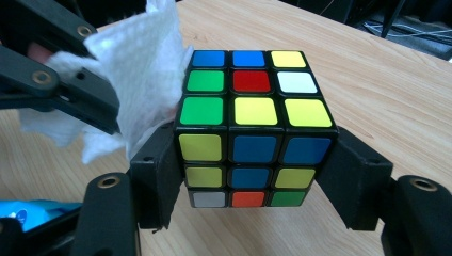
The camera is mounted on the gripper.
Please work out how wide the colour cube is. Tell me briefly.
Answer: The colour cube is roughly 5 centimeters across.
Camera-to-colour cube range? Use a full sentence.
Answer: The colour cube appears at a camera distance of 7 centimeters.
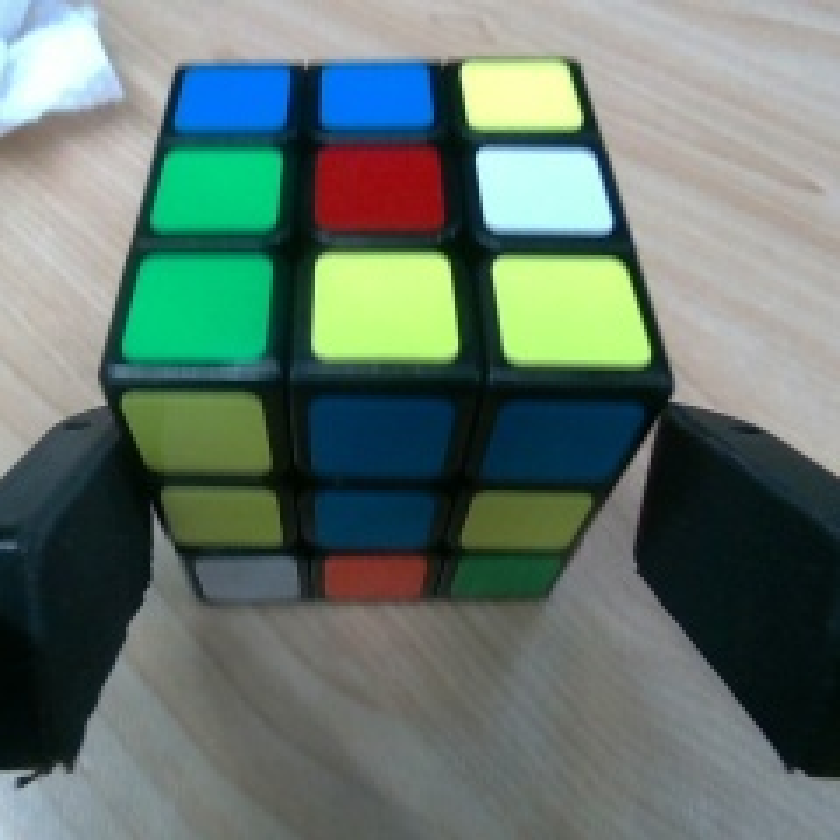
Camera-to-colour cube range? Use a full sentence.
Answer: The colour cube appears at a camera distance of 7 centimeters.
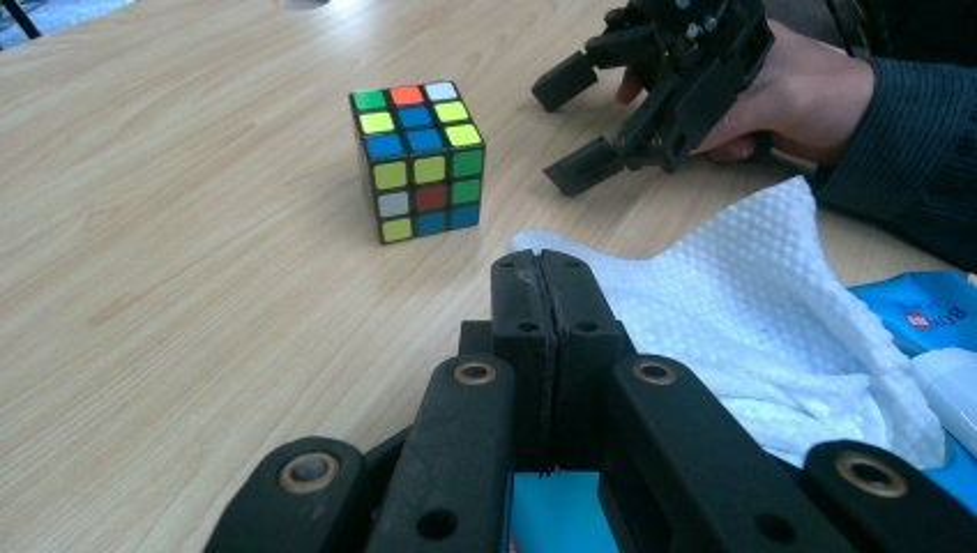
Camera-to-multicoloured puzzle cube range? Use a full sentence.
Answer: The multicoloured puzzle cube appears at a camera distance of 23 centimeters.
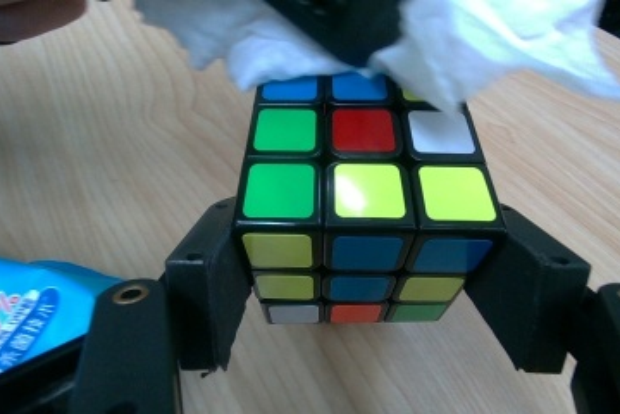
Camera-to-wipe @ x=471, y=40 range? Tell me briefly.
Answer: The wipe @ x=471, y=40 appears at a camera distance of 8 centimeters.
